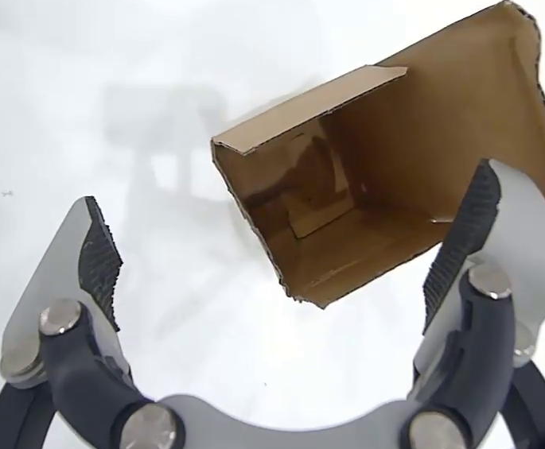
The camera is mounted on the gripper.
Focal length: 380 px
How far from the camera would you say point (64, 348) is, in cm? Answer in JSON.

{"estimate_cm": 8.1}

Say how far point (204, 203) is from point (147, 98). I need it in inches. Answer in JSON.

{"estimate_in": 2.9}

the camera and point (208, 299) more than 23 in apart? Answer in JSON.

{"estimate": false}

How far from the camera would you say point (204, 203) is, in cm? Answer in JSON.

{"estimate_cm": 25.2}

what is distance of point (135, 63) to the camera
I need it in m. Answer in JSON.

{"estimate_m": 0.230}

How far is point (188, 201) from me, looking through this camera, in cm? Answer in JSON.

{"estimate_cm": 25.0}

